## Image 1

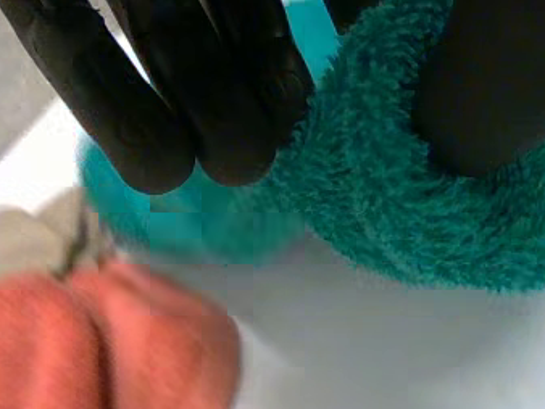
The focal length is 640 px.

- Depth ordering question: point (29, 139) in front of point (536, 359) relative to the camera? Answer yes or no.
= no
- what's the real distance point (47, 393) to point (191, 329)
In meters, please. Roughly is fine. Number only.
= 0.06
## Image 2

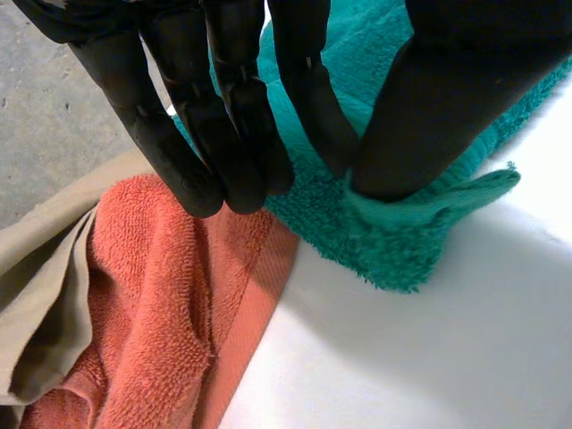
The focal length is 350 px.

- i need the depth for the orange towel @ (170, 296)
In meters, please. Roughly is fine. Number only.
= 0.16
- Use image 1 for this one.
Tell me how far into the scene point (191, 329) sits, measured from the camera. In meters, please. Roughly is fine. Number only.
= 0.24
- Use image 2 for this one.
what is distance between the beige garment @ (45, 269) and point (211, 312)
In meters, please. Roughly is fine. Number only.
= 0.10
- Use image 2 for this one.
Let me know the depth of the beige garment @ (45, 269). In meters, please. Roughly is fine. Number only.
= 0.19
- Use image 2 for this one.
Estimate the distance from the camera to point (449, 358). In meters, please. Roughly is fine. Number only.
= 0.11
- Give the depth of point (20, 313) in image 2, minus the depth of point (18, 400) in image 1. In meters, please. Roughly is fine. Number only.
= -0.07
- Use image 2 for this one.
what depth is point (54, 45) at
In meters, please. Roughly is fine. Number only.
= 0.43
